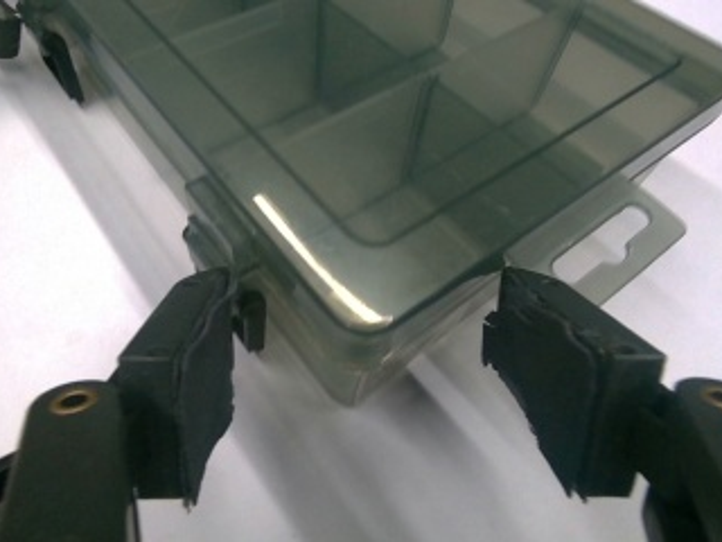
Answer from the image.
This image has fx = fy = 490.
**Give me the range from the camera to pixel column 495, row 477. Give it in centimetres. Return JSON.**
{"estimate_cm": 12}

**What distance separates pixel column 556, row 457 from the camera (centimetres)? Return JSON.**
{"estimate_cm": 8}

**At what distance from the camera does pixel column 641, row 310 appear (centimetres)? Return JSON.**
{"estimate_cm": 15}

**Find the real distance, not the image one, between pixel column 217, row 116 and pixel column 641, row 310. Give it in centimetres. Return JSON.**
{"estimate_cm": 13}

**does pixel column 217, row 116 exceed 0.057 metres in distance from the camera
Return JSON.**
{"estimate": true}

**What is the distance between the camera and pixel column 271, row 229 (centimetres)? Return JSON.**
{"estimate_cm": 9}

